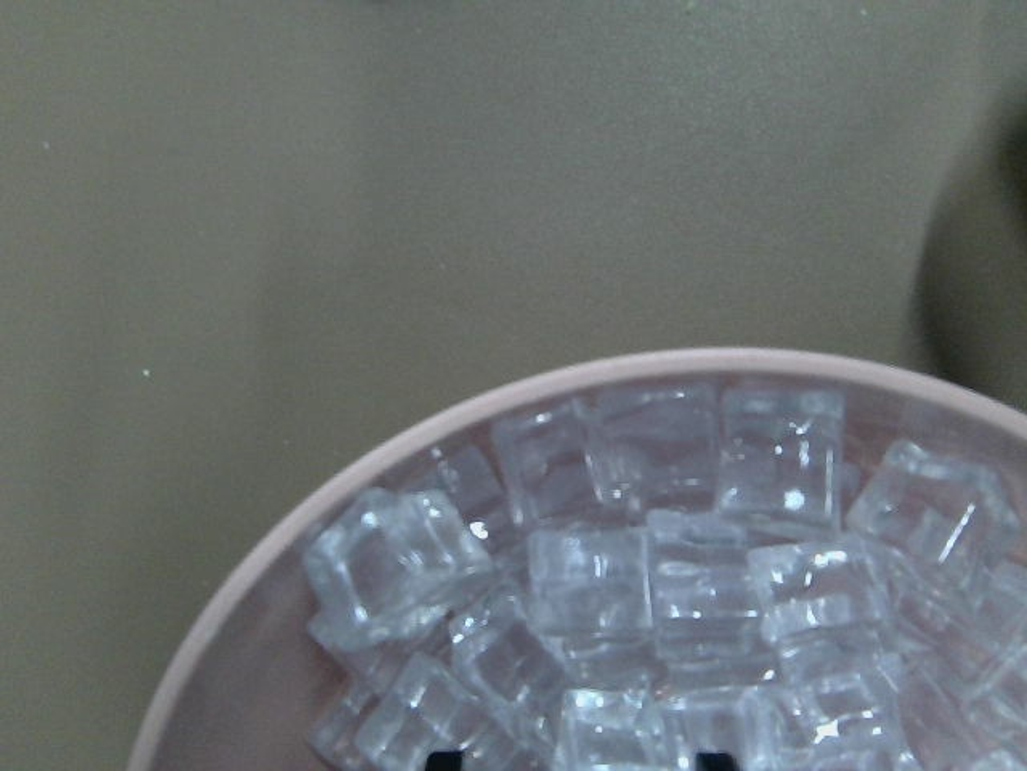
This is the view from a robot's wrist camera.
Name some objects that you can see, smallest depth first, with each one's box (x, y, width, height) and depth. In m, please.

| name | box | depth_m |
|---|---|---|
| clear plastic cube | [847, 440, 174, 164] | 0.144 |
| clear plastic cube | [775, 667, 132, 94] | 0.146 |
| clear plastic cube | [748, 536, 141, 106] | 0.146 |
| clear plastic cube | [660, 687, 117, 84] | 0.147 |
| clear plastic cube | [647, 511, 118, 152] | 0.147 |
| clear plastic cube | [303, 488, 190, 163] | 0.147 |
| clear plastic cube | [719, 387, 125, 153] | 0.148 |
| clear plastic cube | [557, 689, 114, 82] | 0.148 |
| clear plastic cube | [528, 528, 124, 110] | 0.148 |
| clear plastic cube | [591, 384, 128, 130] | 0.150 |
| clear plastic cube | [449, 586, 121, 166] | 0.151 |
| clear plastic cube | [491, 400, 120, 128] | 0.152 |
| clear plastic cube | [355, 654, 183, 117] | 0.152 |
| clear plastic cube | [308, 681, 69, 90] | 0.154 |

